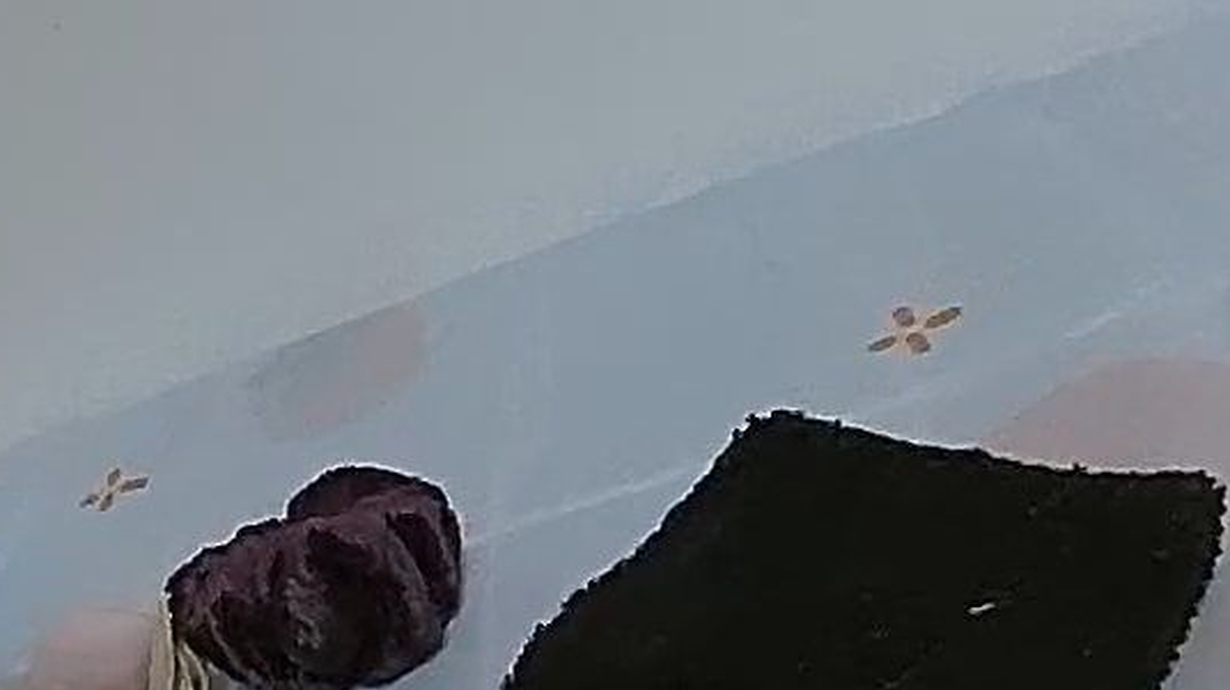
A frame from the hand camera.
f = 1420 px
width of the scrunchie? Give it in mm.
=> 39 mm
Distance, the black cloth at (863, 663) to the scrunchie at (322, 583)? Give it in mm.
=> 108 mm
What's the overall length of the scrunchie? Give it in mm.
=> 57 mm
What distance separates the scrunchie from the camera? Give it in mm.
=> 259 mm
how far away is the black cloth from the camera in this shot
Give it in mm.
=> 203 mm
